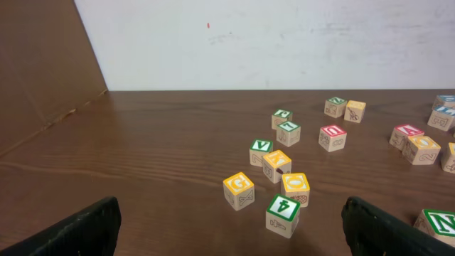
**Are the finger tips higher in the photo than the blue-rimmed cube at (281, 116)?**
No.

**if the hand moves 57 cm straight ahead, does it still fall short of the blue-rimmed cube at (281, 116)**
no

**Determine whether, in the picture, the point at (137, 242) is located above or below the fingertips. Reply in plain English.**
In the picture, the point at (137, 242) is below the fingertips.

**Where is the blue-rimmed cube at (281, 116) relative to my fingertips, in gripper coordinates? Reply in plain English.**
The hand-frame displacement from the fingertips to the blue-rimmed cube at (281, 116) is 9.6 cm right, 9.4 cm down and 32.0 cm forward.

